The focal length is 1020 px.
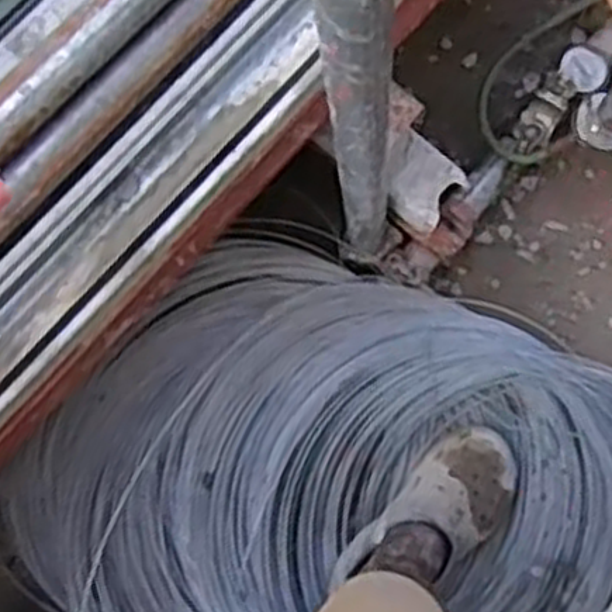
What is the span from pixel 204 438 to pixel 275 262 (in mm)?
223

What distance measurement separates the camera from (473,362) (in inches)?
52.35

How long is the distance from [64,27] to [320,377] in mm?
595

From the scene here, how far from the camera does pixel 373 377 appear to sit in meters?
1.293

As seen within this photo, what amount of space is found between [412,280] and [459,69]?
35.4 cm

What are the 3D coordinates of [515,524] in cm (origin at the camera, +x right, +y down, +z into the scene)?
(27.5, 27.9, 137.0)

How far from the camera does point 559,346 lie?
4.370ft

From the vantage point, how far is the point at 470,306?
52.16 inches

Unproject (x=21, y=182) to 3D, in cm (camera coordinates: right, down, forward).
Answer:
(-23.5, -10.4, 84.5)

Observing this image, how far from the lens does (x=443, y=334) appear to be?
4.246 ft

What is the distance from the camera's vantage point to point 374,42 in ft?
1.918

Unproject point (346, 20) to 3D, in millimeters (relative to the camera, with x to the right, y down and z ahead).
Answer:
(22, -156, 539)

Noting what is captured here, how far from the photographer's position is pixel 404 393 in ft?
4.343

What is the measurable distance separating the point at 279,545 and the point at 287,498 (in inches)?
2.18

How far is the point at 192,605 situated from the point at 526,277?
24.55 inches

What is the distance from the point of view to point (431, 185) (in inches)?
44.70

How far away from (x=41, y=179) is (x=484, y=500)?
0.752 metres

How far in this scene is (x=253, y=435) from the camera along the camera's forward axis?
1.257 meters
